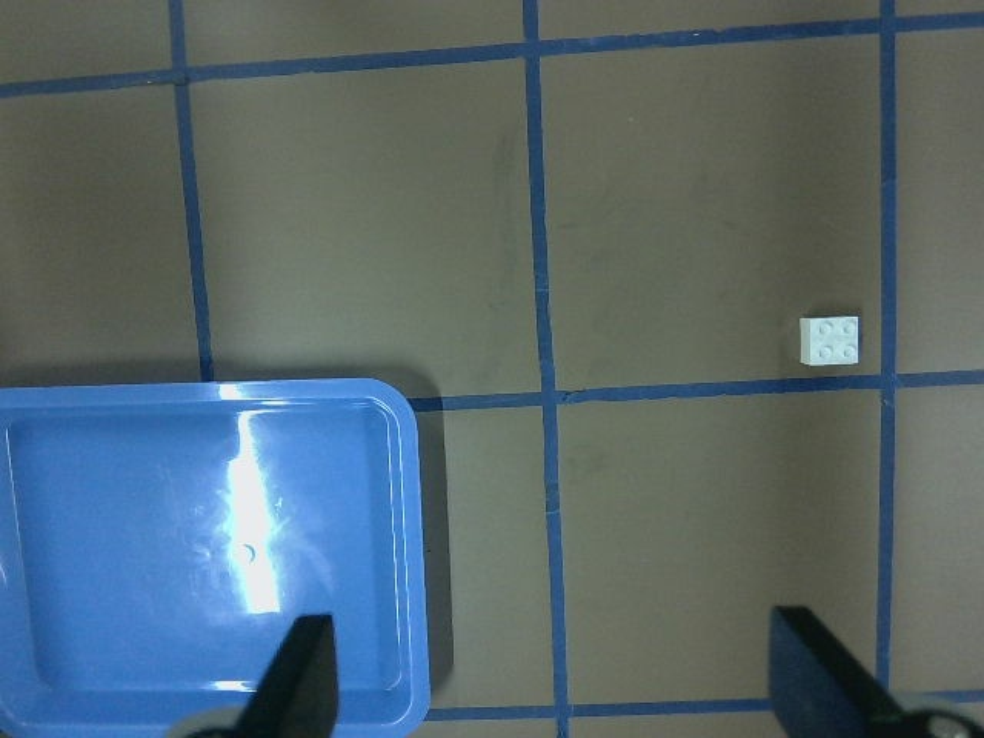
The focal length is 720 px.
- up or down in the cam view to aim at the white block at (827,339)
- To aim directly at the white block at (827,339), the end effector must shift, in its own camera frame, up.
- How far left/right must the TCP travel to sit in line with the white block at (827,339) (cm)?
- Lining my fingers up with the white block at (827,339) takes a sideways move of 21.0 cm to the right.
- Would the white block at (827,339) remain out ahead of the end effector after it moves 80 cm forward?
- No.
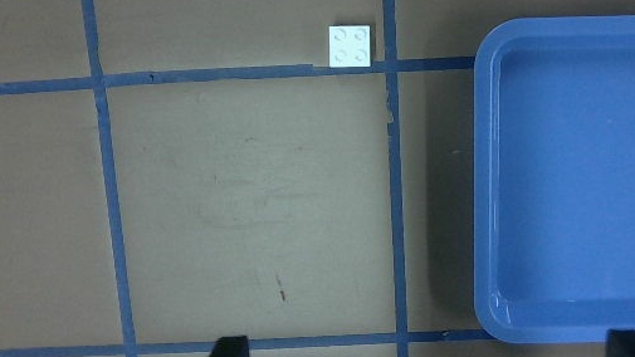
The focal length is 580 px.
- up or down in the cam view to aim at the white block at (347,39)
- To aim directly at the white block at (347,39), the end effector must shift, in its own camera frame, up.
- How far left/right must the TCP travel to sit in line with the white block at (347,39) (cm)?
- Lining my fingers up with the white block at (347,39) takes a sideways move of 3.9 cm to the left.
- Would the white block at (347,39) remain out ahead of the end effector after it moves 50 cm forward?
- No.
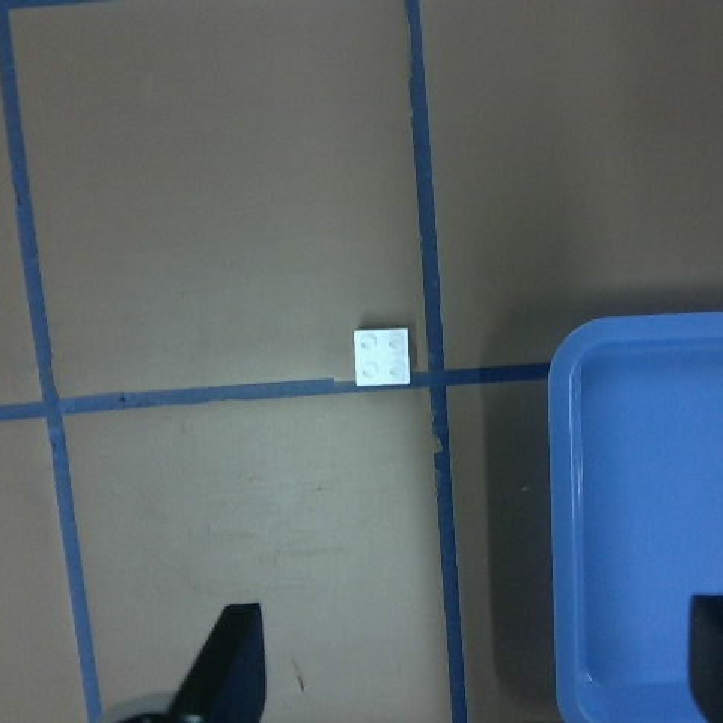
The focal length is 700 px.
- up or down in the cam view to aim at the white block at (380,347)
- To aim directly at the white block at (380,347), the end effector must shift, in its own camera frame, up.
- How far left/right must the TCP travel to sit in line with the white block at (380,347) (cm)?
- Lining my fingers up with the white block at (380,347) takes a sideways move of 3.6 cm to the left.
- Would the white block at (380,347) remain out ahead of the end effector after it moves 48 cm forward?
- No.
